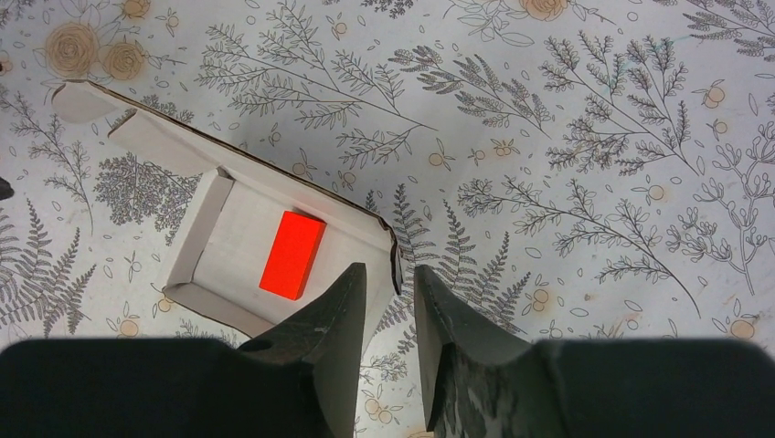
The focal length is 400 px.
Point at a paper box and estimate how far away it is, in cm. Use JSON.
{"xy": [214, 262], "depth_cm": 25.6}
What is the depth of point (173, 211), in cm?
26.3
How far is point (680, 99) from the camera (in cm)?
23.9
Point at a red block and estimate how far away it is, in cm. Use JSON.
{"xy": [300, 232], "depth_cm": 24.0}
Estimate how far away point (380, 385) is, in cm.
24.7
